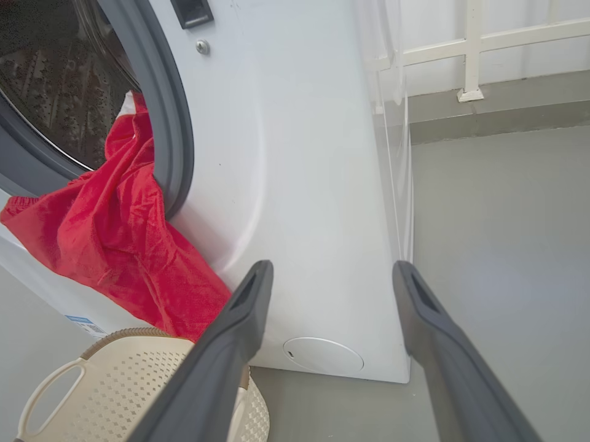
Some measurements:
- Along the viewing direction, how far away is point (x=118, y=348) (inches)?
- That's 18.2 in.
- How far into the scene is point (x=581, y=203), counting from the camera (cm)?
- Around 51.7 cm.
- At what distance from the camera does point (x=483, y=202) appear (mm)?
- 607 mm.
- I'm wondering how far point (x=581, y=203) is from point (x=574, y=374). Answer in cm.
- Estimated: 36.2 cm.
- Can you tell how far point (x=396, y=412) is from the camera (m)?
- Somewhere near 0.364 m.
